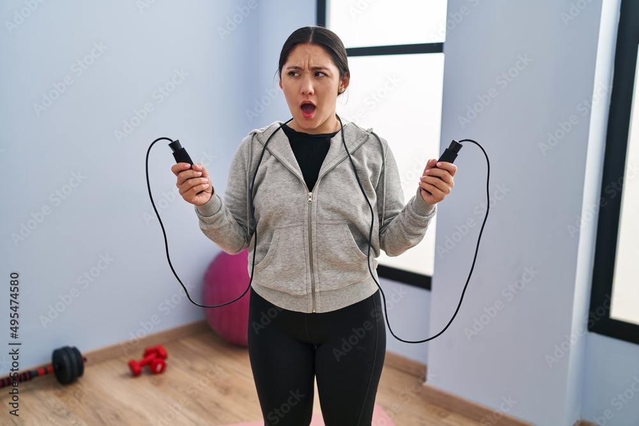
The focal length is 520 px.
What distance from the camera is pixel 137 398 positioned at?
233cm

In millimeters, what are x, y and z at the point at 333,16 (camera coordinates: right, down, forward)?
(81, -1103, 2934)

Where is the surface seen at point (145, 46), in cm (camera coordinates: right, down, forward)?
(-89, -85, 267)

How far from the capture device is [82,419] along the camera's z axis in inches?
84.6

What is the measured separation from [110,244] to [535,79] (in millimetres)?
2108

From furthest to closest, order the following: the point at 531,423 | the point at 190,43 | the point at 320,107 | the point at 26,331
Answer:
the point at 190,43
the point at 26,331
the point at 531,423
the point at 320,107

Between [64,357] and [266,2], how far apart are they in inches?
87.0

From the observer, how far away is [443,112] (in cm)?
219

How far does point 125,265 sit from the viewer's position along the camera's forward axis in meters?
2.74

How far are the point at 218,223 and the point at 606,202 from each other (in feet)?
4.93

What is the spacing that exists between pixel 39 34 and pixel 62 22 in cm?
12

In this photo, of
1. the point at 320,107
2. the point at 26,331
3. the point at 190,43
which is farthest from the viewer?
the point at 190,43

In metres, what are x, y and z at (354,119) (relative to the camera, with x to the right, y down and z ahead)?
(0.19, -0.51, 2.85)

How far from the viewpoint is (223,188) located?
3152mm

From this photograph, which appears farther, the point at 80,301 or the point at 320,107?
the point at 80,301

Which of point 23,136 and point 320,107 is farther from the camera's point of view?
point 23,136

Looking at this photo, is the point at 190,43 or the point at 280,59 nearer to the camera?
the point at 280,59

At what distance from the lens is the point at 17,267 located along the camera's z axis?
237 cm

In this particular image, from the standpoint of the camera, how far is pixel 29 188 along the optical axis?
7.77 ft

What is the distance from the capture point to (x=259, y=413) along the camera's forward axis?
224cm

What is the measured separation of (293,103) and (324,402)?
73cm

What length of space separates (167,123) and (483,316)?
6.12 ft

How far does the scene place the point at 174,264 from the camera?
2955mm
